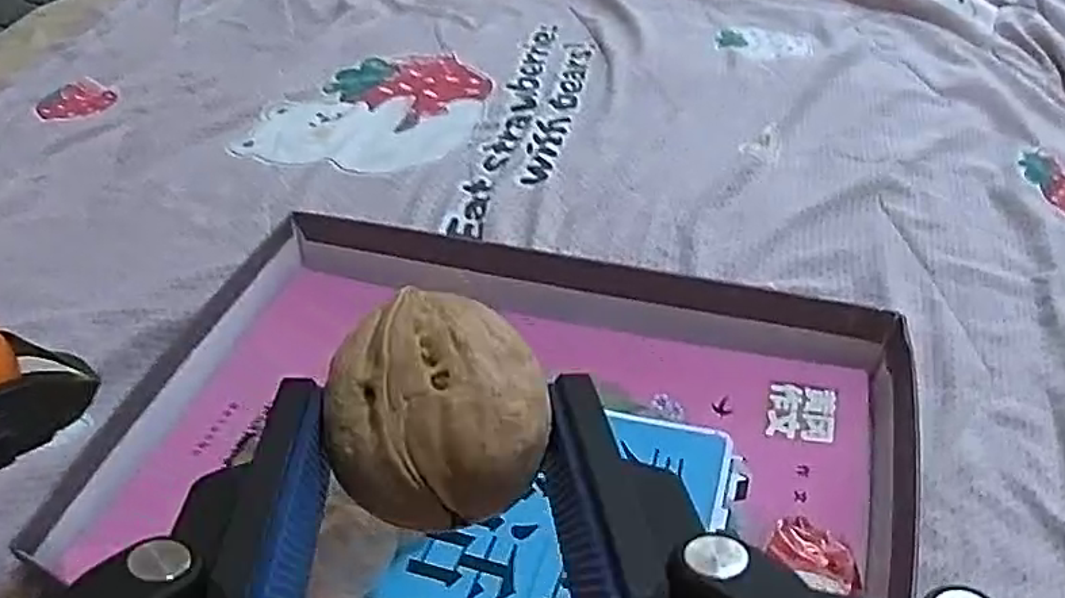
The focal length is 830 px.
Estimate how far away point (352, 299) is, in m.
0.406
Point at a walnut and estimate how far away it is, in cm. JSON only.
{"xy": [436, 391], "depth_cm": 10.5}
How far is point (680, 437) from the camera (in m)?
0.316
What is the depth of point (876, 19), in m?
0.619
